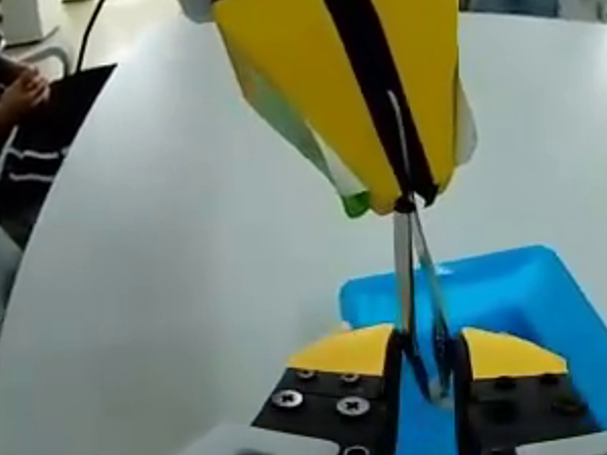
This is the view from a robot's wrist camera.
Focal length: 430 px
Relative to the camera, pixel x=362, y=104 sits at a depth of 70mm.
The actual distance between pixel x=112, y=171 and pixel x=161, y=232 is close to 98mm.
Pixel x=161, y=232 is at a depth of 307mm.
